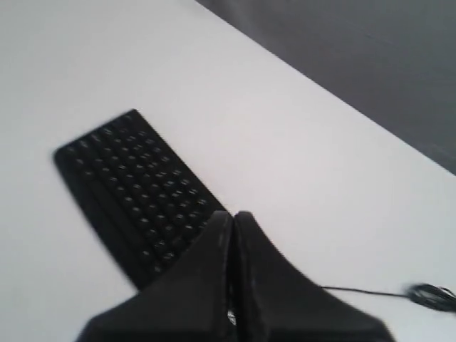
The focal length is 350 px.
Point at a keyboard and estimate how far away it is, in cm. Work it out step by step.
Pixel: (147, 206)
Opposite edges: (92, 226), (178, 157)
Span in pixels = √((178 - 92)² + (226 - 157)²) = 110 px
Real span ≈ 14.5 cm
Depth = focal length × real span / span in pixels = 350 × 14.5 / 110 = 46.1 cm
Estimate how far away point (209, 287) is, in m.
0.070
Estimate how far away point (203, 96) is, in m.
0.606
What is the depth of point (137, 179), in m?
0.481
